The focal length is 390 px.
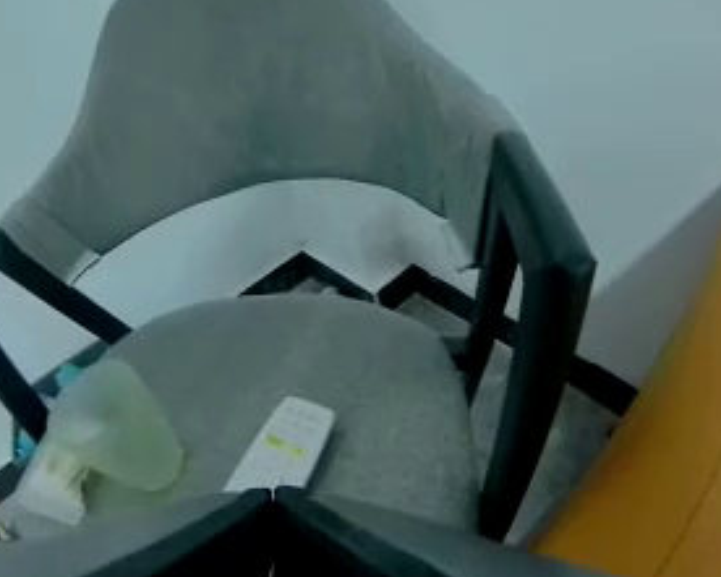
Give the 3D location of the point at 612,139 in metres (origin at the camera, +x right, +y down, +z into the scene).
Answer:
(0.318, -0.180, 0.454)

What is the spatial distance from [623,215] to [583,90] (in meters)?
0.17

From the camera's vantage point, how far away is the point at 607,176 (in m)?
0.49

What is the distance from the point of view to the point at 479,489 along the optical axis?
267 millimetres

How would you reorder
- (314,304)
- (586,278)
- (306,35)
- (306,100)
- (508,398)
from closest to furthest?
(586,278) → (508,398) → (306,35) → (306,100) → (314,304)

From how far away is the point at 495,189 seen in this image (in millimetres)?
224

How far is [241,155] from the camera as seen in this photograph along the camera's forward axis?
0.42 meters

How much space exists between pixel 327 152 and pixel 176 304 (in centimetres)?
60.3

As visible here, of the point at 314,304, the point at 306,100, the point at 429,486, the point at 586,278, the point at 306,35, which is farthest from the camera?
the point at 314,304

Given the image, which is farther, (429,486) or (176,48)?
(176,48)

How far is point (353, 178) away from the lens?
40.2 cm

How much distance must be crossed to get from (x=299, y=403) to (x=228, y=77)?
1.096 feet

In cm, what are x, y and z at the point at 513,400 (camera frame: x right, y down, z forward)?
(7.6, 5.5, 19.2)

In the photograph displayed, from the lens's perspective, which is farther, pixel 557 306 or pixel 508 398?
pixel 508 398

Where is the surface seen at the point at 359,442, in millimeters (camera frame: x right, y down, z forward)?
(1, 118, 295)

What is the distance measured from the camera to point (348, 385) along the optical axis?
337 mm

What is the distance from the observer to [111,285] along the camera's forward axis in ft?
2.32

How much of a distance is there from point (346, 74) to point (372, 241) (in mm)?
524

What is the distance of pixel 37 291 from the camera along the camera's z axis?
36.0 centimetres

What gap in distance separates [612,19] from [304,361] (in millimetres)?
492

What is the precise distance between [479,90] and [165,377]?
0.38m

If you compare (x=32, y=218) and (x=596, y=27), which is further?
(x=596, y=27)

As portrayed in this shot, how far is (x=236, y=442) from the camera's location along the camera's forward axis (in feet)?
1.01
